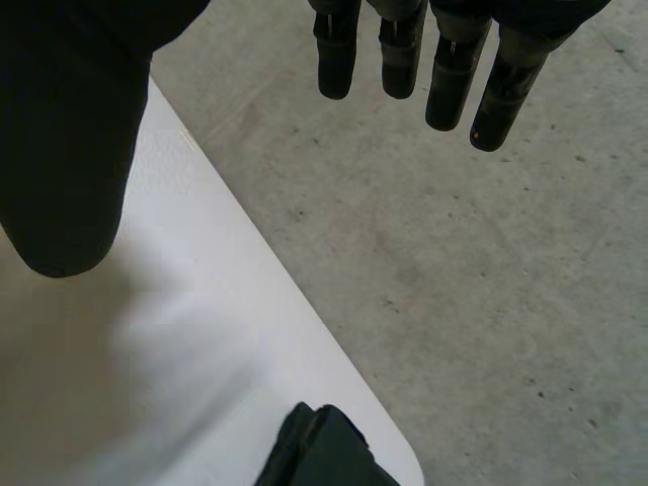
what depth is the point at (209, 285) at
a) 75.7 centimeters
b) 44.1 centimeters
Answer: b)
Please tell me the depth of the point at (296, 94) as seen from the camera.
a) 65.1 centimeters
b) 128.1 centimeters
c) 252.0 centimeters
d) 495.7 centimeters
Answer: a)
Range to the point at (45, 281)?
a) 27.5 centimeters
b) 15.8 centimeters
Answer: a)
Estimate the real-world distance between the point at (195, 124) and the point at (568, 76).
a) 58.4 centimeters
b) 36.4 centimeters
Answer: a)
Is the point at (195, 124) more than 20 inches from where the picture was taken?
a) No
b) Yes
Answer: b)
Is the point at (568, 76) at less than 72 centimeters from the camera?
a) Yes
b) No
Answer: a)
